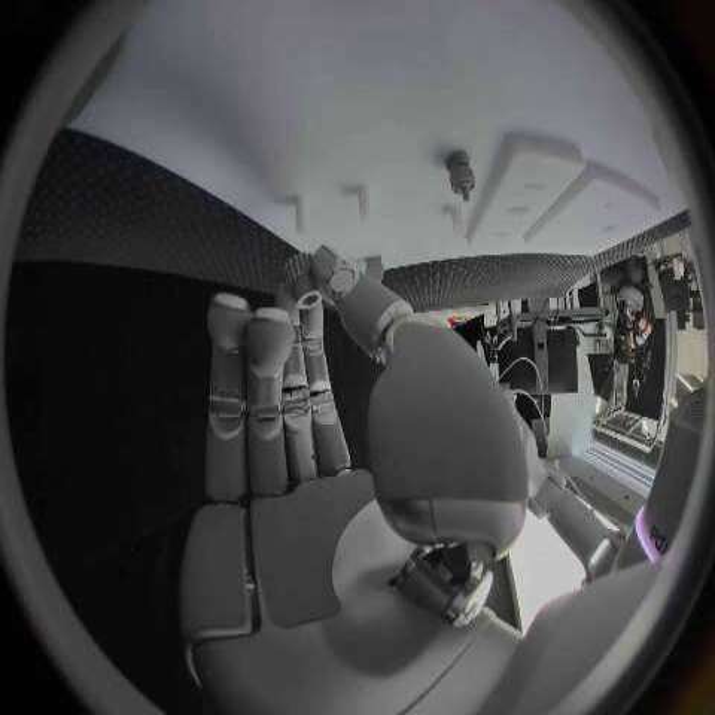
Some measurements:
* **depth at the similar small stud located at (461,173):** 0.079 m
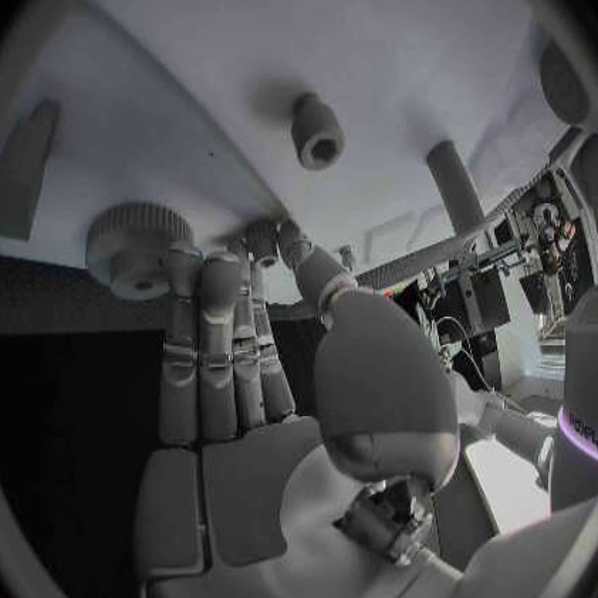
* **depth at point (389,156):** 0.073 m
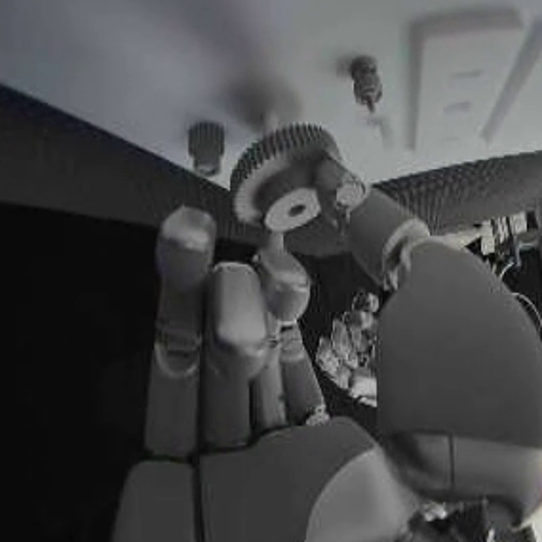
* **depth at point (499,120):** 0.117 m
